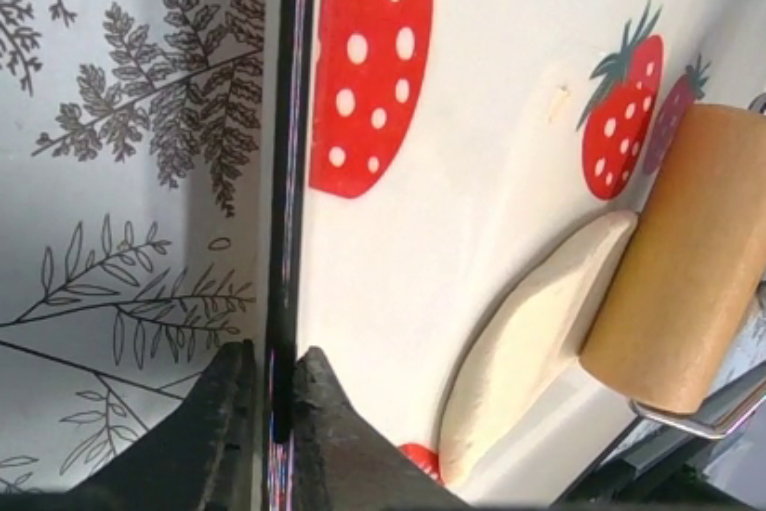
Input: How long is the wooden roller at (739, 158) please, in m? Leave out the unit.
Output: 0.093
Input: Say the depth of the wooden roller at (739, 158). (in m) Leave out the unit.
Output: 0.238
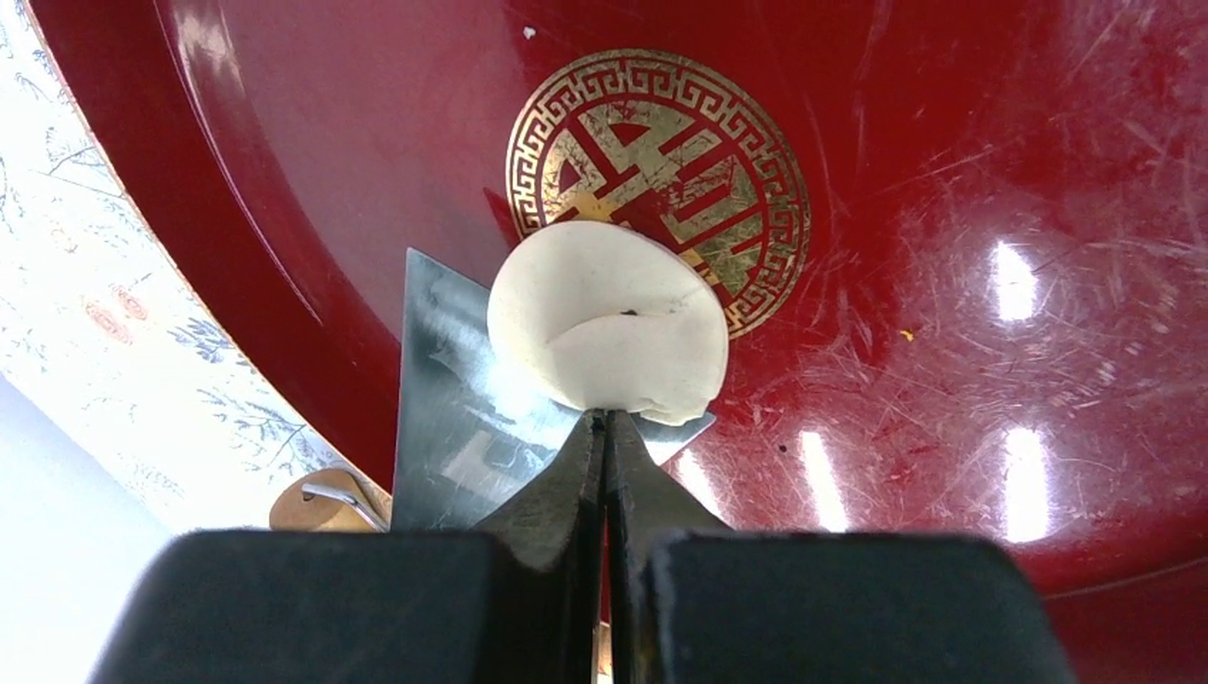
Input: Say the depth of the dough. (in m) Leave out the unit.
Output: 0.137
